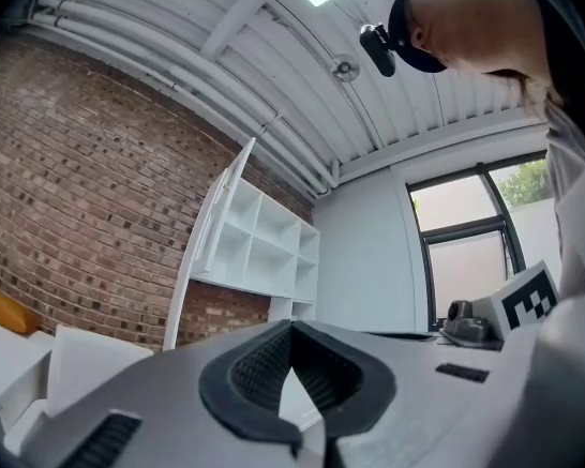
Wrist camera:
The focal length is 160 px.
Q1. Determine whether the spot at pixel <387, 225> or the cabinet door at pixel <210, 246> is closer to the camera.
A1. cabinet door at pixel <210, 246>

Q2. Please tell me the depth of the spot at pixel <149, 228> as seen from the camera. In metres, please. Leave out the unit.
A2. 0.79

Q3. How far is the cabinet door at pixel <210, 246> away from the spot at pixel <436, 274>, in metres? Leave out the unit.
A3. 1.93

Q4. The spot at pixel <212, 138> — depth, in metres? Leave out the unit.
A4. 1.27

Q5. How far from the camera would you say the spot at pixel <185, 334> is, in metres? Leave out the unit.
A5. 0.79

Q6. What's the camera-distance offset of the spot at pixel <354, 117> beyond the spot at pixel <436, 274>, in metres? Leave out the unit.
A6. 0.22

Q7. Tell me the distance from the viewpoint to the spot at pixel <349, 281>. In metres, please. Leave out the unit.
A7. 1.53

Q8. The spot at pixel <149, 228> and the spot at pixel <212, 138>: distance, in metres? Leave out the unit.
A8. 0.97

